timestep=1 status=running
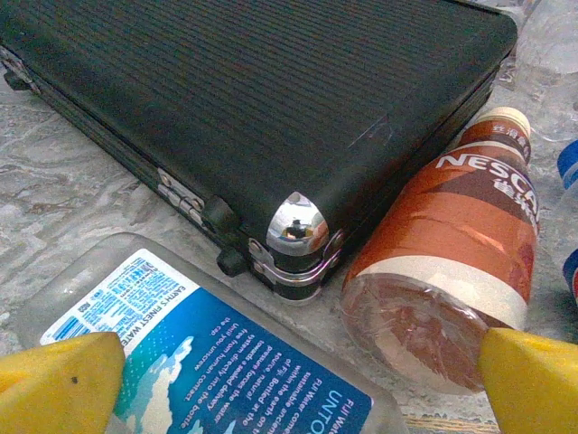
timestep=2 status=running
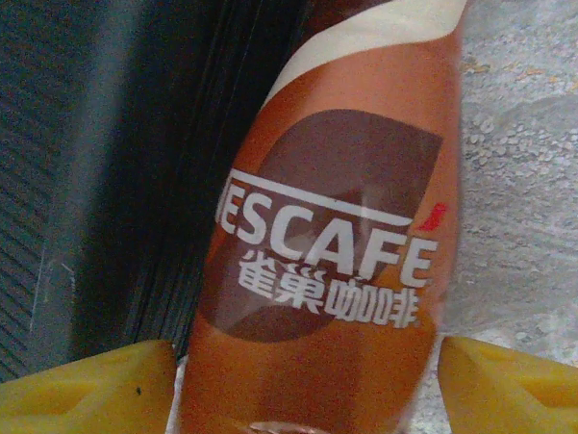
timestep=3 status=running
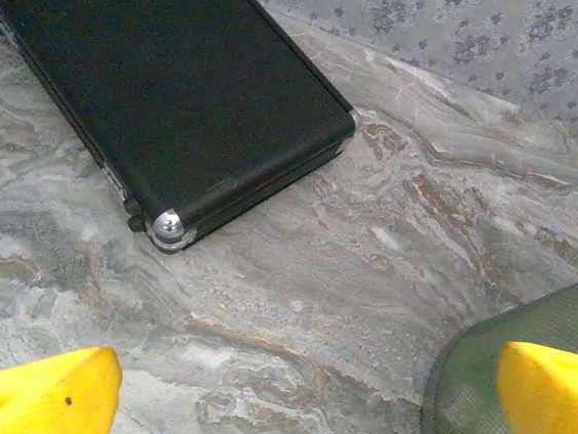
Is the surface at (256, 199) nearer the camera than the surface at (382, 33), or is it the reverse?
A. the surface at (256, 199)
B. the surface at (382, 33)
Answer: A
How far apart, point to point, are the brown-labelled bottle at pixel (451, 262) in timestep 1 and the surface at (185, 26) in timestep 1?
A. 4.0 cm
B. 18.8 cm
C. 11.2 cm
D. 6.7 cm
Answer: B
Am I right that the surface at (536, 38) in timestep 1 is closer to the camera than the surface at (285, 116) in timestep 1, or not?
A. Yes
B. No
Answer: B
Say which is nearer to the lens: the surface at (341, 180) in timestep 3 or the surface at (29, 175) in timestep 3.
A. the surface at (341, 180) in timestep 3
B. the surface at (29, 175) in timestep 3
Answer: B
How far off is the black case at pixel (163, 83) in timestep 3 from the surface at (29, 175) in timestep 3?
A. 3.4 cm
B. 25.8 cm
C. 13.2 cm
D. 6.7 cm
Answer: C
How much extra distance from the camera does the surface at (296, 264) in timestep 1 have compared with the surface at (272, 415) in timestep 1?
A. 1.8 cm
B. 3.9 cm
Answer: B
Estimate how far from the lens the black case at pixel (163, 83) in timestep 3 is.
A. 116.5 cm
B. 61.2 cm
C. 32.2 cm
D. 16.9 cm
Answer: C
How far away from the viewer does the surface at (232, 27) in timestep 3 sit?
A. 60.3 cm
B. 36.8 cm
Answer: B
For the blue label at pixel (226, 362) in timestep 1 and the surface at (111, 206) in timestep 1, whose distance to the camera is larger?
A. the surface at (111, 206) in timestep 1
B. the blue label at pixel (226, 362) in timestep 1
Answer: A
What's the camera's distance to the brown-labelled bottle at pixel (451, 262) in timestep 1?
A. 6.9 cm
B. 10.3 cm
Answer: B
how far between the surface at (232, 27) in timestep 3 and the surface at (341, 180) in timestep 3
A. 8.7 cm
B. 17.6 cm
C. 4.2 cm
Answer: B
